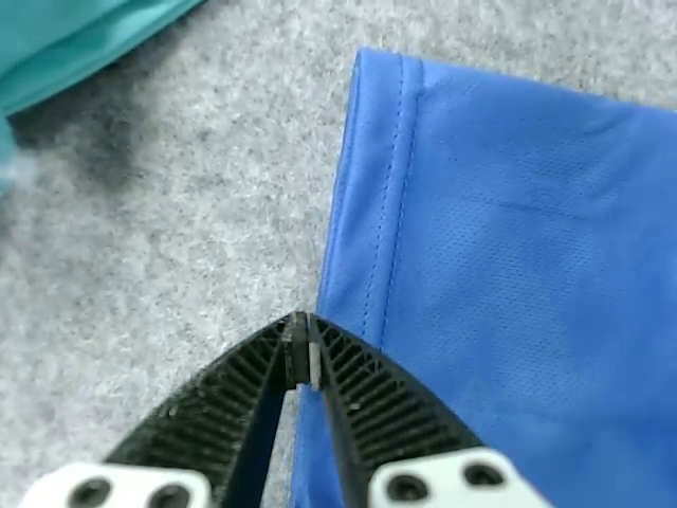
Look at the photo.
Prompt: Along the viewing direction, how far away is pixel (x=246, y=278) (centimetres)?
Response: 14.5 centimetres

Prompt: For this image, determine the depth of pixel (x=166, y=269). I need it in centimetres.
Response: 14.4 centimetres

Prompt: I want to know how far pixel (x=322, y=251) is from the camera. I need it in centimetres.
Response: 14.6 centimetres

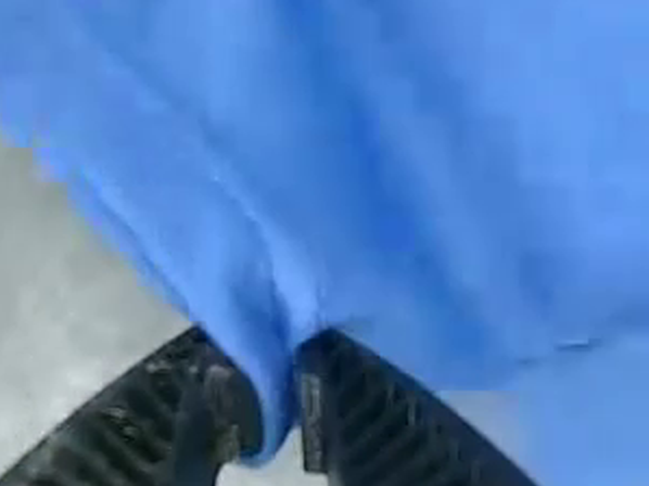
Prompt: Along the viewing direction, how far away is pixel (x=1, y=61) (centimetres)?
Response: 16.7 centimetres

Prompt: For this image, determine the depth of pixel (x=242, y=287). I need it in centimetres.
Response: 14.4 centimetres

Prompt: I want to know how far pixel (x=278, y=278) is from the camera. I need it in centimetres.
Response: 14.9 centimetres

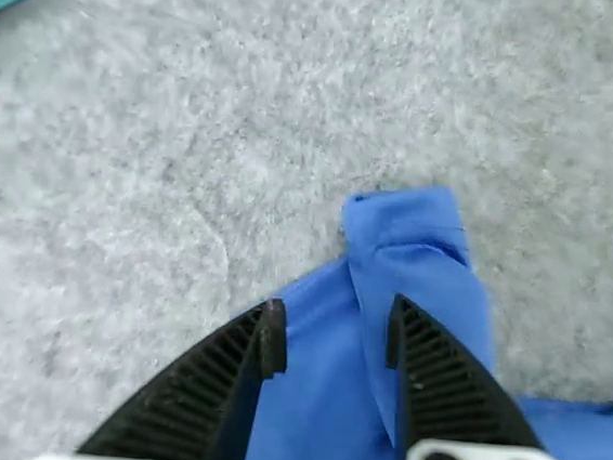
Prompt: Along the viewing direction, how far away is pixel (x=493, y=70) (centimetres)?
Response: 15.0 centimetres

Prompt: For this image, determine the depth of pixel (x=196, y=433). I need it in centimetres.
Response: 8.5 centimetres

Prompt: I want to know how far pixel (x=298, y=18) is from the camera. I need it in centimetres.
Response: 14.0 centimetres

